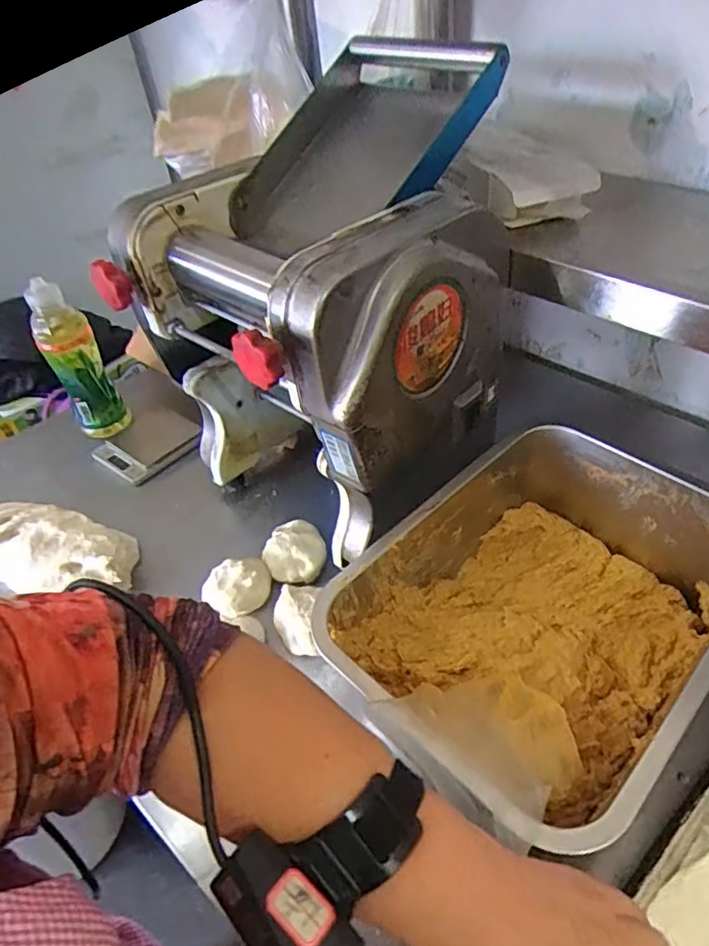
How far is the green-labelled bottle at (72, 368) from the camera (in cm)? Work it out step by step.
Opposite edges: (37, 276), (110, 437)
Real size ~ 24.4 cm
Apparent size = sqrt((110 - 37)**2 + (437 - 276)**2) = 177 px
Focal length ~ 590 px
Depth = focal length * real size / apparent size = 590 * 24.4 / 177 = 81.3 cm
